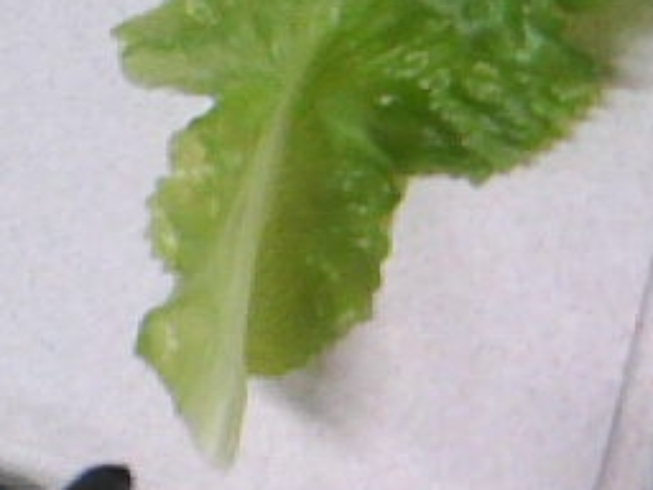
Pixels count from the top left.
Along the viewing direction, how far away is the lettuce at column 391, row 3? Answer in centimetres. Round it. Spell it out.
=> Twenty-five centimetres.
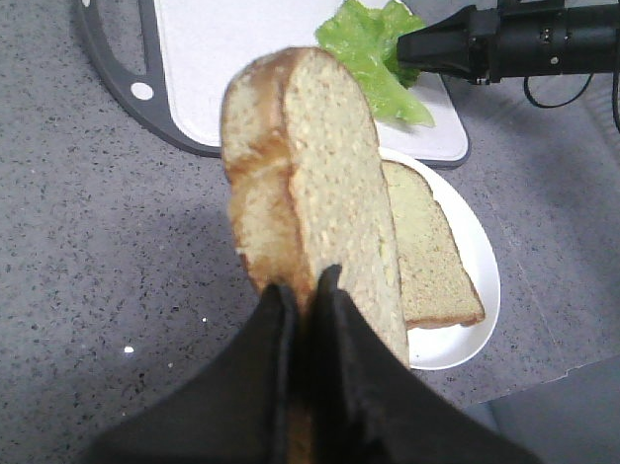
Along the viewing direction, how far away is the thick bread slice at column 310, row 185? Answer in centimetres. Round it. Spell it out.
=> Twelve centimetres.
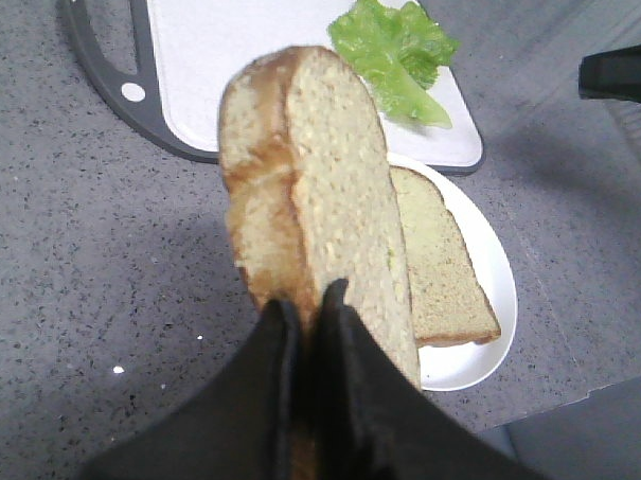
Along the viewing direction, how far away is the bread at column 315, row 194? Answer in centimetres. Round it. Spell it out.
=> Twelve centimetres.
